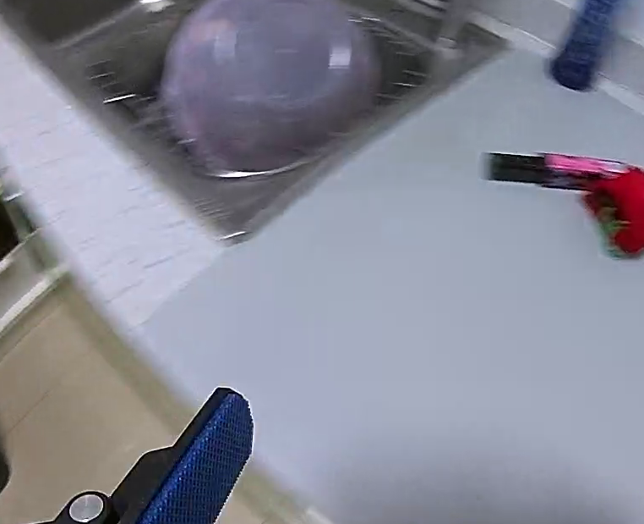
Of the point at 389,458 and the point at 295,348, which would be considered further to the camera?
the point at 295,348

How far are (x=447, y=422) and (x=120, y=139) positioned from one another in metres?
0.347

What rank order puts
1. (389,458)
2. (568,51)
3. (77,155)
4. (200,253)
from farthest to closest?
1. (568,51)
2. (77,155)
3. (200,253)
4. (389,458)

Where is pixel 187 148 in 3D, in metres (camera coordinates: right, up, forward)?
(-0.119, 0.094, 0.429)

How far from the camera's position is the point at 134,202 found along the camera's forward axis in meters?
0.379

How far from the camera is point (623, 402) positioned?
28.3cm

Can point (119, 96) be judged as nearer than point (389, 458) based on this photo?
No

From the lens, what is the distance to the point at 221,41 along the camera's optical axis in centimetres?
42.4

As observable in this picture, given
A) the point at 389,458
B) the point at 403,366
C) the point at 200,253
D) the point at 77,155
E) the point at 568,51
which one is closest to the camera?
the point at 389,458

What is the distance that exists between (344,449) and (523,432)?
105mm

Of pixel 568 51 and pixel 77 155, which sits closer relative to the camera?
pixel 77 155

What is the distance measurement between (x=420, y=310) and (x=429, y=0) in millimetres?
444

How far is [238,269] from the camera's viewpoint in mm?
344

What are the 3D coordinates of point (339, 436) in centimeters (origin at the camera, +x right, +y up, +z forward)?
(0.6, -9.6, 27.8)

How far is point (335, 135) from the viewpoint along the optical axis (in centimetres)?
43.6

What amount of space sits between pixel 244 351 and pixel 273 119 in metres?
0.211

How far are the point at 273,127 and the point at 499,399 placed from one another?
0.284m

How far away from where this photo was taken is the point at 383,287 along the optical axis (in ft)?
1.106

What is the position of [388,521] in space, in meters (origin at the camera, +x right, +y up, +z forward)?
(0.028, -0.137, 0.249)

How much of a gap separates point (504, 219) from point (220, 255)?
21.1 cm

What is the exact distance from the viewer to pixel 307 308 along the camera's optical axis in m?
0.327

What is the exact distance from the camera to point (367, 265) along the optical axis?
0.348m

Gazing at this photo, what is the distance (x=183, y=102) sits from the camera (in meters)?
0.458
